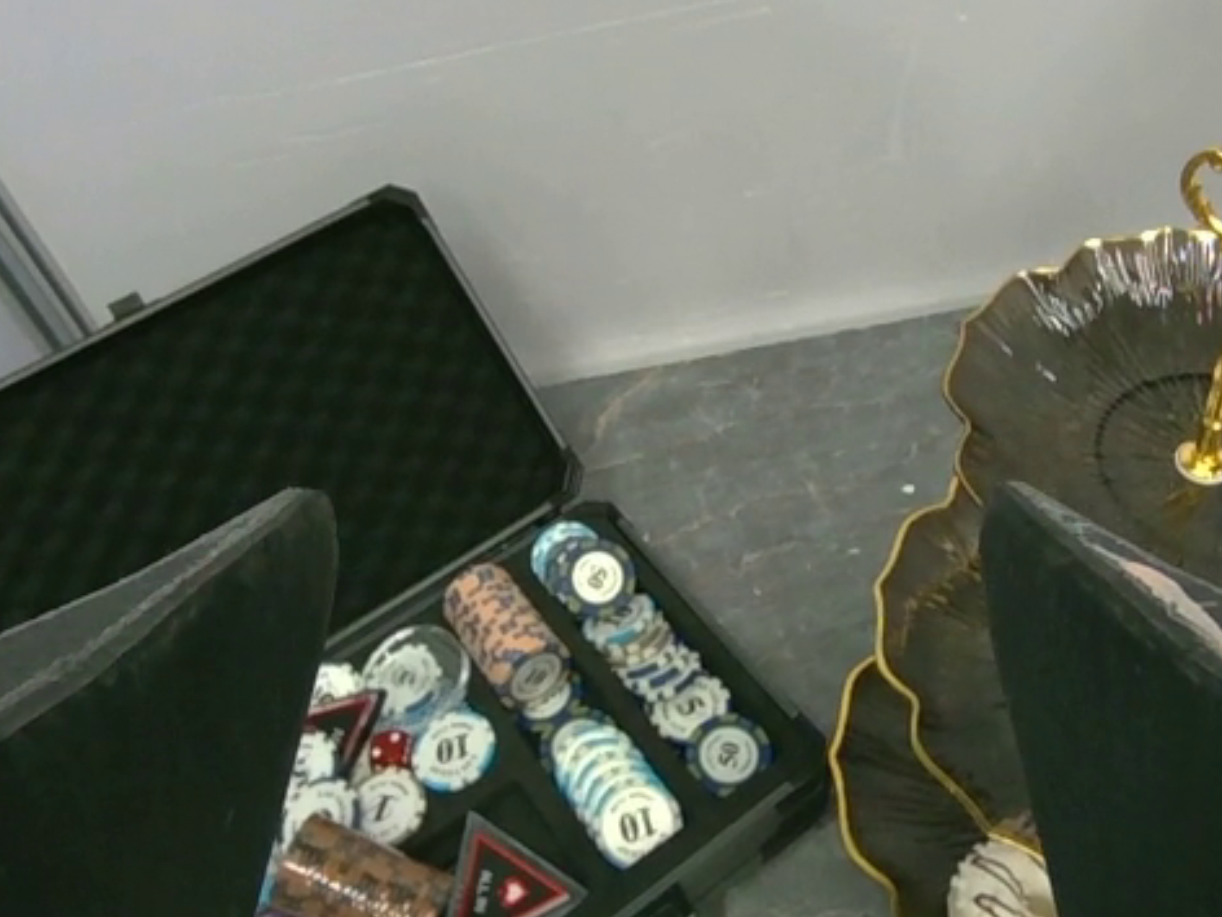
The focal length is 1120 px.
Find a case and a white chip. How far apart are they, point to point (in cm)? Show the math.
Case: pixel (317, 374), depth ≈ 62.6 cm
White chip: pixel (454, 749), depth ≈ 52.2 cm
Gap in the image plane ≈ 20.0 cm
Depth gap = 62.6 − 52.2 = 10.4 cm
Distance = √(gap in the image plane² + depth gap²) = √(20.0² + 10.4²) = 22.5 cm
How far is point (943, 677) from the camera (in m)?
0.412
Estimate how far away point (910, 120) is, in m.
0.706
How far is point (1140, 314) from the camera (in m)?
0.369
